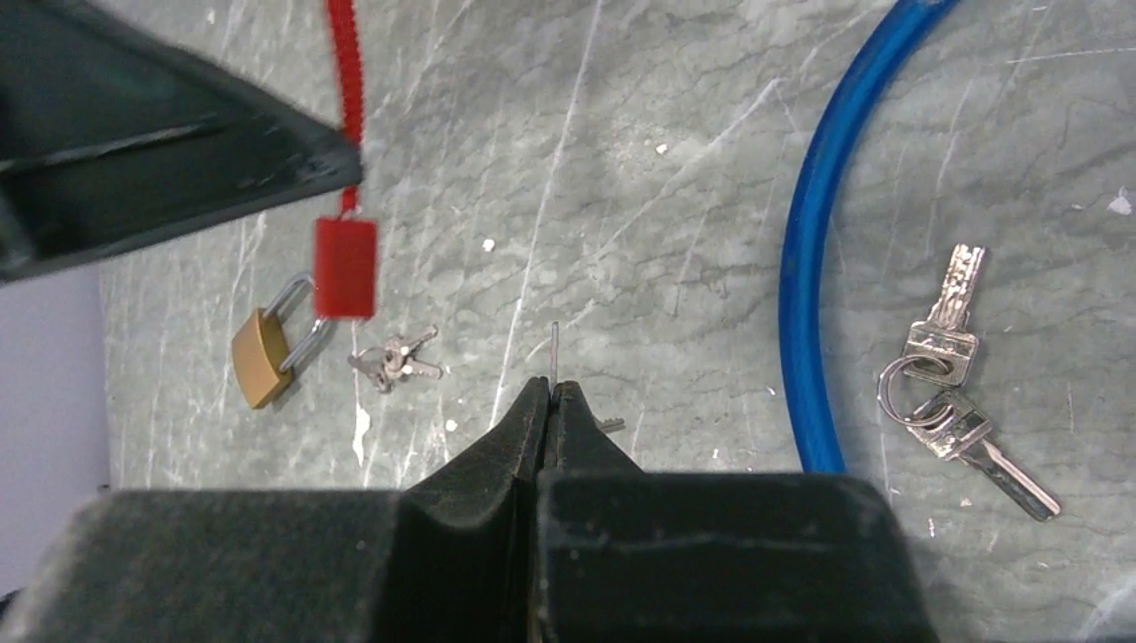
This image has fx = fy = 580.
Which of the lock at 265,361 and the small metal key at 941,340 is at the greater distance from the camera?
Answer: The lock is further.
